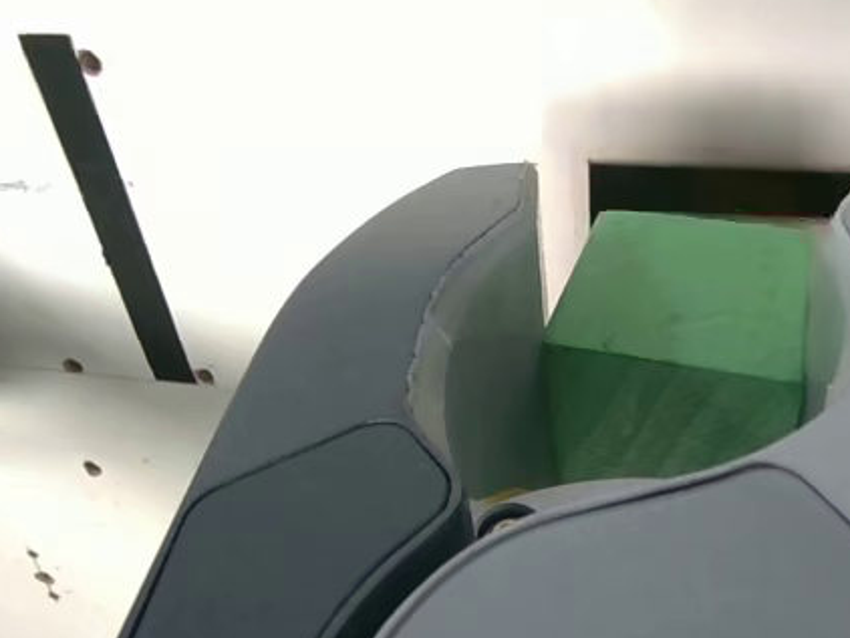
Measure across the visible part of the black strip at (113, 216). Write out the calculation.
Actual size ~ 14.7 cm
Edge pixels: (43, 36), (178, 380)
Size in pixels = sqrt((178 - 43)**2 + (380 - 36)**2) = 370 px
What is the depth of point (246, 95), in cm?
25.7
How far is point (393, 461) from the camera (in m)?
0.07
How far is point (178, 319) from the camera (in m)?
0.32
